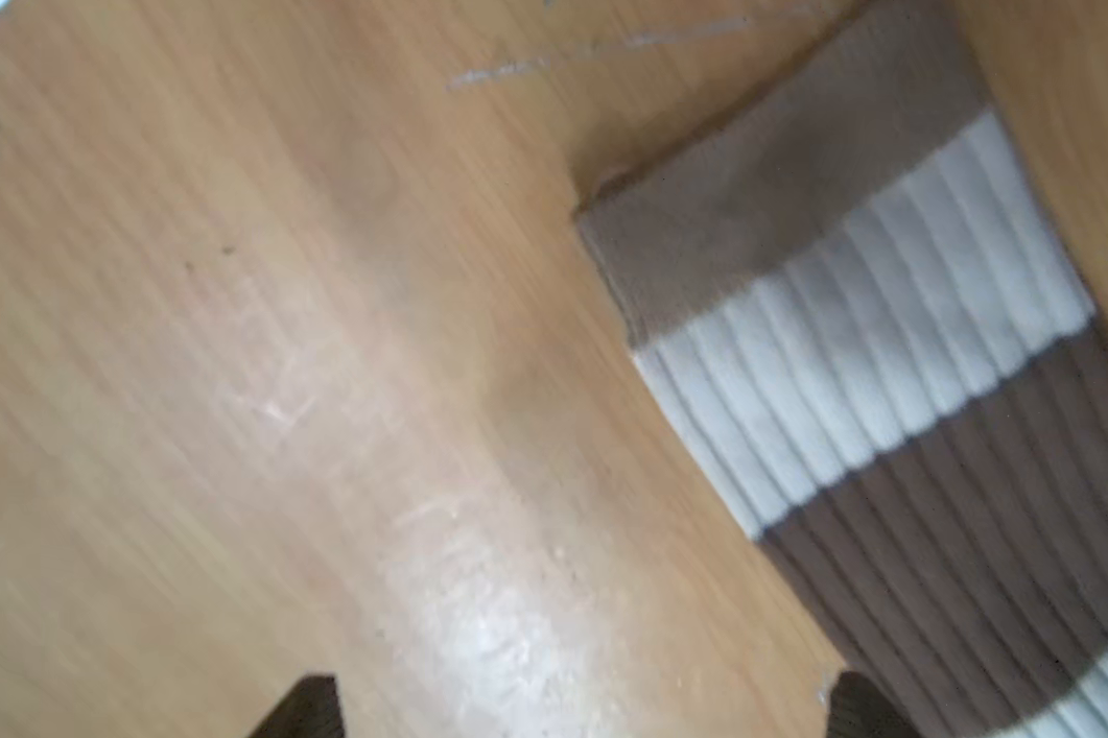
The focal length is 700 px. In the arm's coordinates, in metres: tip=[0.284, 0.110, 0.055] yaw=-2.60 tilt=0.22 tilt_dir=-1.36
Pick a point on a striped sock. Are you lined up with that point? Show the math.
Striped sock: pixel (872, 343)
Going straight down, the gripper lands at: (539, 503)
Error right in the image ≈ 0.063 m
Error up in the image ≈ 0.032 m
Image right, in the arm's axes = (cos(yaw), sin(yaw)) = (cos(-2.60), sin(-2.60)) = (-0.857, -0.516)
Image up, in the arm's axes = (-sin(yaw), cos(yaw)) = (0.516, -0.857)
Move = error right × image right + error up × image up = 0.063 × (-0.857, -0.516) + 0.032 × (0.516, -0.857) = (-0.037, -0.060) m
New position = tip + move = (0.284, 0.110) + (-0.037, -0.060) = (0.247, 0.050) m
Length of the move = √((-0.037)² + (-0.060)²) = 0.070 m
Lined up (within 0.02 m)? 0.070 ≥ 0.02, so no
